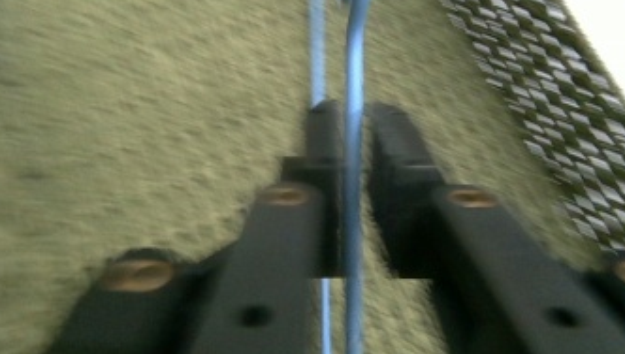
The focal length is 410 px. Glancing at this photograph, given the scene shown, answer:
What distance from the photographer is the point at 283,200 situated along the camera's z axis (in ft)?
0.263

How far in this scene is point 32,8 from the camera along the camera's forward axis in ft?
0.664

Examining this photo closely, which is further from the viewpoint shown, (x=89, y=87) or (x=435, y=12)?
(x=435, y=12)

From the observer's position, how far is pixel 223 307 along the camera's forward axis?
5.4cm

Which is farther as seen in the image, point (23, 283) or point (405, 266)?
point (23, 283)

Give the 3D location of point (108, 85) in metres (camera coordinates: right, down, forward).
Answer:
(-0.097, -0.044, 0.198)

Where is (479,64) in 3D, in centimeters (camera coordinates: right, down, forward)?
(10.5, -7.0, 25.2)

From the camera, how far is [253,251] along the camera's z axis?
0.066 meters

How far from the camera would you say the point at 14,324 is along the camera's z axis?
0.509 feet

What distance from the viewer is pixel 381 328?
18.4cm

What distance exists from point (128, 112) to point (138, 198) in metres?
0.043

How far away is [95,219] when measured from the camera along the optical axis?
0.575ft

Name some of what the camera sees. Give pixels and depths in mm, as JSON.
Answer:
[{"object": "basket floor", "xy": [72, 91], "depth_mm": 193}]

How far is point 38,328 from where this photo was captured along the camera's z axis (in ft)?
0.513

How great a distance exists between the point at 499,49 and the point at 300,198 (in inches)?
8.33

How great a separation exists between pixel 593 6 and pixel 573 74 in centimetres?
3.4

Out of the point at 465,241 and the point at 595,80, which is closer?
the point at 465,241

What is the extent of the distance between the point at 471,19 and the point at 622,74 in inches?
3.90
